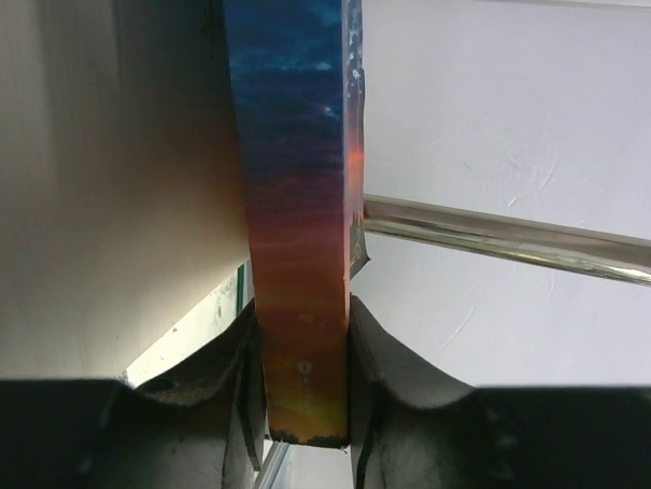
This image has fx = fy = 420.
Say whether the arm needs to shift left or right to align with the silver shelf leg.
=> Right.
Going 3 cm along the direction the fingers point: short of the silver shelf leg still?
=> Yes.
